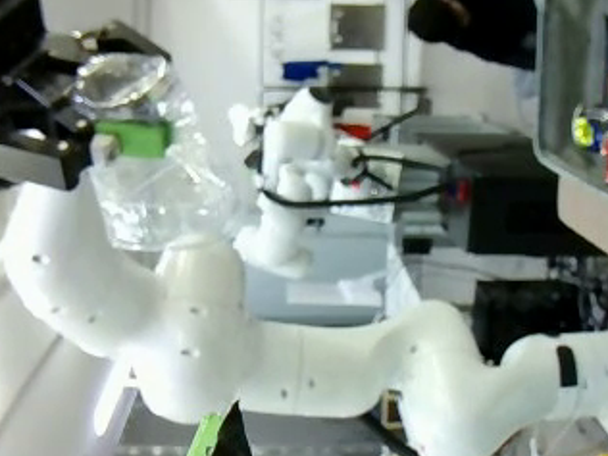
Can you tell if the surface at <262, 31> is closer to the camera than the surface at <77, 162>? (Y/N) N
Judge whether the surface at <391, 247> lies more than 1.9 m away from the camera. (Y/N) Y
At what distance from the camera does the surface at <574, 251> appear? ~1.99 m
What's the depth to the surface at <235, 66>? ~5.86 m
Is the surface at <50, 397> more than 7 m from where the picture was taken? (Y/N) N
Give me the depth of the surface at <343, 52>. ~5.88 m
